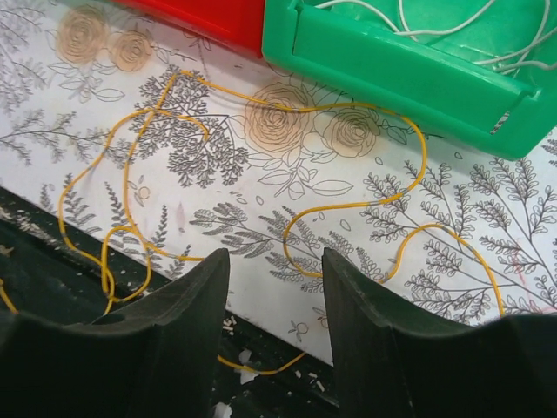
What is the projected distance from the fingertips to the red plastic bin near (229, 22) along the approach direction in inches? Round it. About 4 in.
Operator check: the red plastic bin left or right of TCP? Left.
